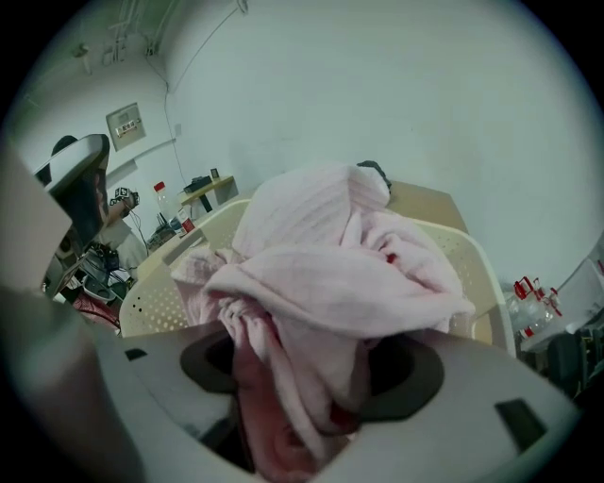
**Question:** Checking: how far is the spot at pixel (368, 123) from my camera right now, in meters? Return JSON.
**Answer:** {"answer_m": 0.553}

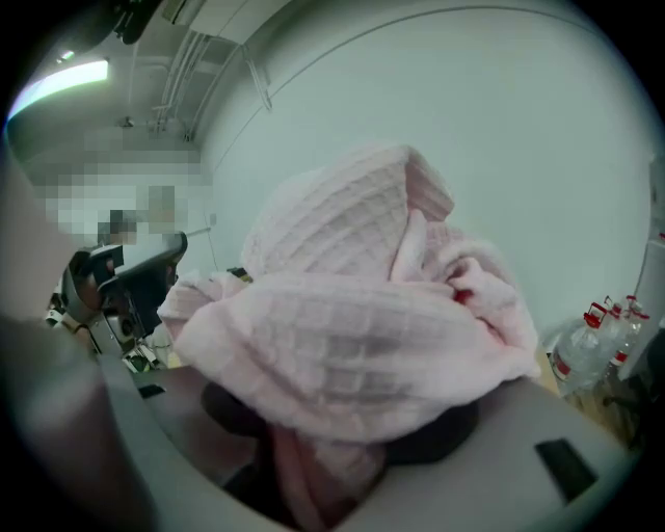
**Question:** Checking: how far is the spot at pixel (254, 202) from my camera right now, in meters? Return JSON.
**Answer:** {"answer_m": 1.364}

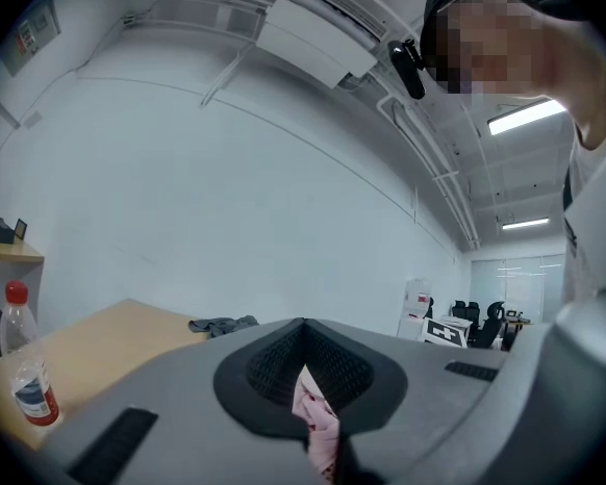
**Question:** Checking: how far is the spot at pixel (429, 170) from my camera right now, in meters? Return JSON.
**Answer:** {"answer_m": 1.730}

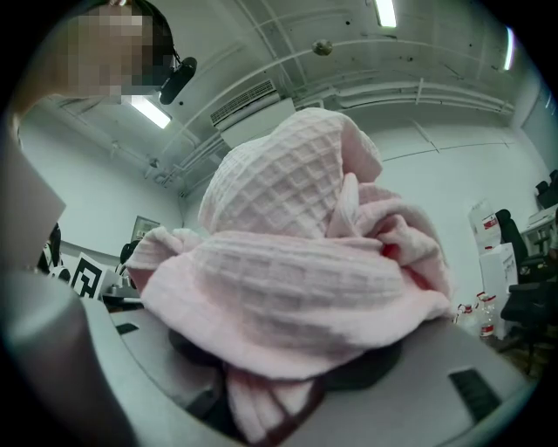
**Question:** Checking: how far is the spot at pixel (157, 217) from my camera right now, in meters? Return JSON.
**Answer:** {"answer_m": 2.009}

